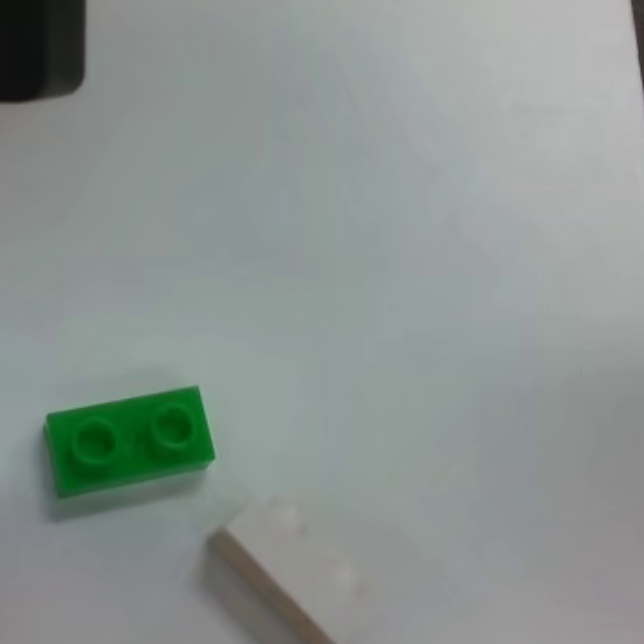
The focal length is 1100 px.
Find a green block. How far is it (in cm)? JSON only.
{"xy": [130, 442], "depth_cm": 21.4}
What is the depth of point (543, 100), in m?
0.26
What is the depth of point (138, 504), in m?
0.22
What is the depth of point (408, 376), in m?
0.23
